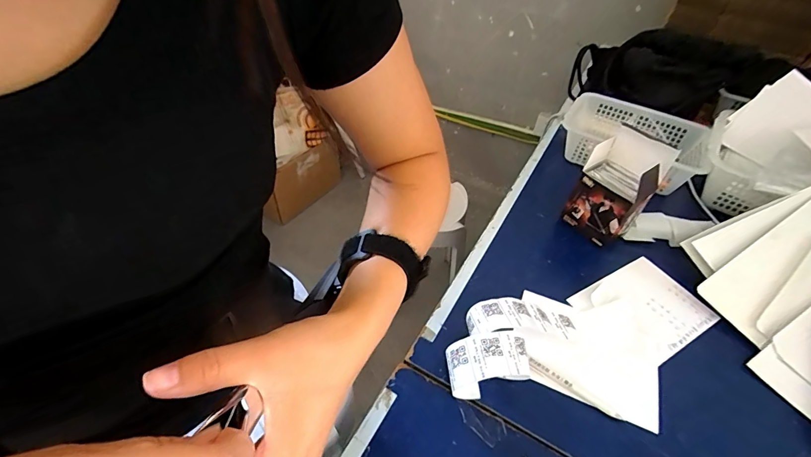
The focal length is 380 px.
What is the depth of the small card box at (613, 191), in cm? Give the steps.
Endpoints: (647, 133), (584, 235)
Actual span ≈ 19.3 cm
Apparent span = sqrt((647 - 584)^2 + (235 - 133)^2) = 120 px
Depth = focal length * actual span / apparent span = 380 * 19.3 / 120 = 61.1 cm
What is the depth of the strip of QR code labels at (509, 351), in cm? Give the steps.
Endpoints: (453, 395), (576, 311)
Actual span ≈ 18.7 cm
Apparent span = sqrt((576 - 453)^2 + (395 - 311)^2) = 149 px
Depth = focal length * actual span / apparent span = 380 * 18.7 / 149 = 47.7 cm
